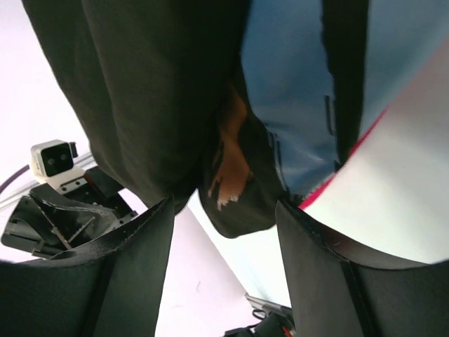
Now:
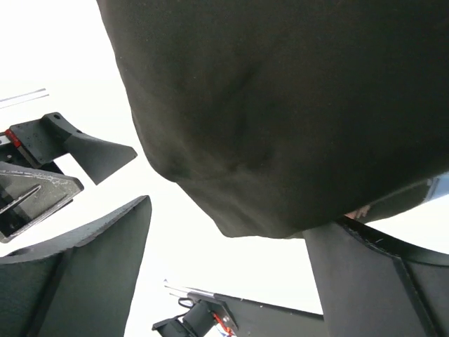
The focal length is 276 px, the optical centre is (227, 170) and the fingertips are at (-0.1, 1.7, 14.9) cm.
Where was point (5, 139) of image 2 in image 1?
[84, 180]
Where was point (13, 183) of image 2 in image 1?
[80, 216]
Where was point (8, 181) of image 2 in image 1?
[77, 214]
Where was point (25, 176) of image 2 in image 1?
[84, 210]
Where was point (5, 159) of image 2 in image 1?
[83, 195]
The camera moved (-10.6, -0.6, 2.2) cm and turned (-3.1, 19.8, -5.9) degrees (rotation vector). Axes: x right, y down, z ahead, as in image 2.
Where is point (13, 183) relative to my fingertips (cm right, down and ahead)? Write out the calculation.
Match in image 1: (80, 216)
Lens distortion: small
Corrected for the turn = (80, 216) rotated by (3.1, -19.8, 5.9) degrees = (-81, 187)
Parallax in x = -81 − 13 = -94 px
Pixels from centre = -81 − 227 = -308 px
Depth = (focal length × move right − pixels from centre × move ahead) / parallax = (276 × (-10.6) − (-308) × 2.2) / (-94) = (-2925.6 − (-677.6)) / (-94) = -2248 / (-94) = 23.9 cm
Right of the camera ≈ -18.9 cm
Down from the camera ≈ 1.1 cm
From the fingertips = (right, down, depth) − fingertips = (-18.9, 1.1, 23.9) − (-0.1, 1.7, 14.9) = (-18.8, -0.6, 9.0) cm
Between the fingers? no
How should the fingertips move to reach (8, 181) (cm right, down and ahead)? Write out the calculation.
Match in image 1: (77, 214)
Lens distortion: small
Corrected for the turn = (77, 214) rotated by (3.1, -19.8, 5.9) degrees = (-86, 184)
Parallax in x = -86 − 8 = -94 px
Pixels from centre = -86 − 227 = -313 px
Depth = (focal length × move right − pixels from centre × move ahead) / parallax = (276 × (-10.6) − (-313) × 2.2) / (-94) = (-2925.6 − (-688.6)) / (-94) = -2237 / (-94) = 23.8 cm
Right of the camera ≈ -19.2 cm
Down from the camera ≈ 0.9 cm
From the fingertips = (right, down, depth) − fingertips = (-19.2, 0.9, 23.8) − (-0.1, 1.7, 14.9) = (-19.1, -0.8, 8.9) cm
Between the fingers? no
